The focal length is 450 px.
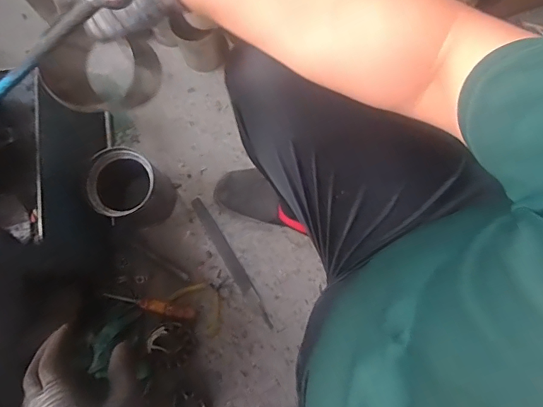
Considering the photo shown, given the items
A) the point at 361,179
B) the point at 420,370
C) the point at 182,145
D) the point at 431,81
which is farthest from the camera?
the point at 182,145

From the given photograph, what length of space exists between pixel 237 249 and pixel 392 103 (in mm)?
570

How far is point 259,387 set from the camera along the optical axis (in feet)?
2.851

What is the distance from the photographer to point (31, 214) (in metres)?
0.667

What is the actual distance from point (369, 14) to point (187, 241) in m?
0.653

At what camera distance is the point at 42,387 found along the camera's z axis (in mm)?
416

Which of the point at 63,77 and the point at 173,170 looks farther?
the point at 173,170

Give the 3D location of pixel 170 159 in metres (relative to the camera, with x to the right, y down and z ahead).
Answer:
(-0.210, -0.093, 0.947)

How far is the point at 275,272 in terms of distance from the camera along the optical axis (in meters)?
0.900

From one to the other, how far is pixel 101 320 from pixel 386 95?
2.260ft

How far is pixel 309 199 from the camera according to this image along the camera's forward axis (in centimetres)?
48.7

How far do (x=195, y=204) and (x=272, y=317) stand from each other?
0.271m

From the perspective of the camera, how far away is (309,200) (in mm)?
489

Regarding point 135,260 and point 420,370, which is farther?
point 135,260

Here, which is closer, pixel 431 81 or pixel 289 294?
pixel 431 81

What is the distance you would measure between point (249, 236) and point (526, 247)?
0.710 meters

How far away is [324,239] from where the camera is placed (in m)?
0.518

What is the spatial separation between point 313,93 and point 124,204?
0.508 m

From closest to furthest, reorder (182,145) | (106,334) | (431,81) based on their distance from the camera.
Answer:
(431,81), (106,334), (182,145)

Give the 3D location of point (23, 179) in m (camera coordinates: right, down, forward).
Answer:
(-0.360, -0.036, 0.670)

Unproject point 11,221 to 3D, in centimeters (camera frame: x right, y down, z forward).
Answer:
(-36.8, 2.5, 65.6)

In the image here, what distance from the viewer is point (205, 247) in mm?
906

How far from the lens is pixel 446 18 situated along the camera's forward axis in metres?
0.336
